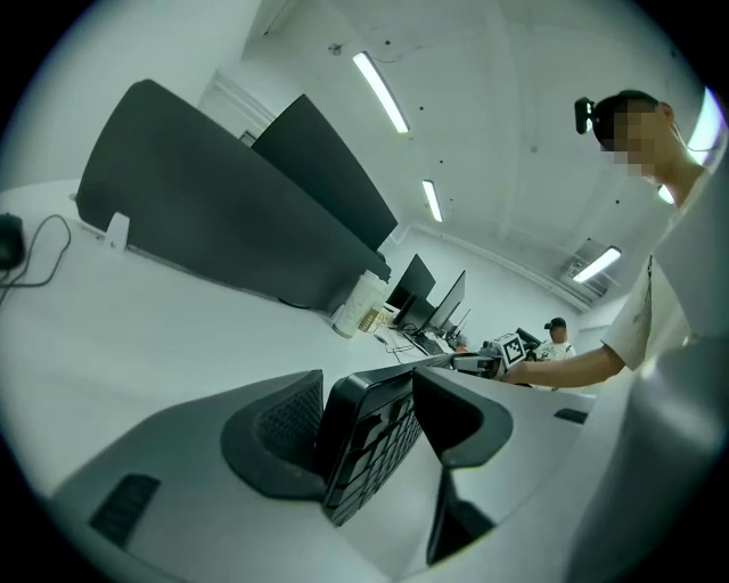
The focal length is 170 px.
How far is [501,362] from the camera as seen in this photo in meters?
0.331

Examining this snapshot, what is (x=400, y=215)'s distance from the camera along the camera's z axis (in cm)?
476.4

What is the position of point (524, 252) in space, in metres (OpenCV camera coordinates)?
(3.947, -0.877, 3.388)

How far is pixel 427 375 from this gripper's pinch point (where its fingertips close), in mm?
39

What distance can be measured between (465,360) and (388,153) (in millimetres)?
4096

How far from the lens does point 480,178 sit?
2597 millimetres

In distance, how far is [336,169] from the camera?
0.452m

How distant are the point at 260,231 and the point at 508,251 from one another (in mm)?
5162

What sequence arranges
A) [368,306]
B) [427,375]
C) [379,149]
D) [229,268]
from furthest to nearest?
[379,149], [368,306], [229,268], [427,375]

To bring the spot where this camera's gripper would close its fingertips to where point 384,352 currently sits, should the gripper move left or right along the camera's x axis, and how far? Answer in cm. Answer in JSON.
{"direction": "right", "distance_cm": 5.1}

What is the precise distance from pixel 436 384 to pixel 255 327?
0.308m

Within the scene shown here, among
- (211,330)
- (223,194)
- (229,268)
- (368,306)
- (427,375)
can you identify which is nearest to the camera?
(427,375)

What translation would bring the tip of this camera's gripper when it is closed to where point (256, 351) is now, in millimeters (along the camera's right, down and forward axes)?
(-175, 44, 116)

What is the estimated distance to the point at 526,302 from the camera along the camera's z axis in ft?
10.106

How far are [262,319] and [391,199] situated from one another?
4.627 meters

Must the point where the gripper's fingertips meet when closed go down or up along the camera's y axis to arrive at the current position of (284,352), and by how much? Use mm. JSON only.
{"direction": "down", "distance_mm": 58}

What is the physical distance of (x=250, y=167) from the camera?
22.8 centimetres

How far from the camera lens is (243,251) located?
29.6 centimetres

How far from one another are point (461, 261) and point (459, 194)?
1.713 m

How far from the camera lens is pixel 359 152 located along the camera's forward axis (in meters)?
2.958

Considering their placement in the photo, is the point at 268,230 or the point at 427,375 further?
the point at 268,230

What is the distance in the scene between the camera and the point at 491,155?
6.628 feet

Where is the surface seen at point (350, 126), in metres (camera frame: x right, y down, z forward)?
(-0.315, -3.010, 2.529)

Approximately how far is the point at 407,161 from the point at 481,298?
353.7 cm

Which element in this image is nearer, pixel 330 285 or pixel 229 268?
pixel 229 268

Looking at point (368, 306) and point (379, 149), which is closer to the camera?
point (368, 306)

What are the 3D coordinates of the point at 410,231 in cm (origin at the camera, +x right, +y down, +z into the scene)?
(141.4, -180.4, 535.6)
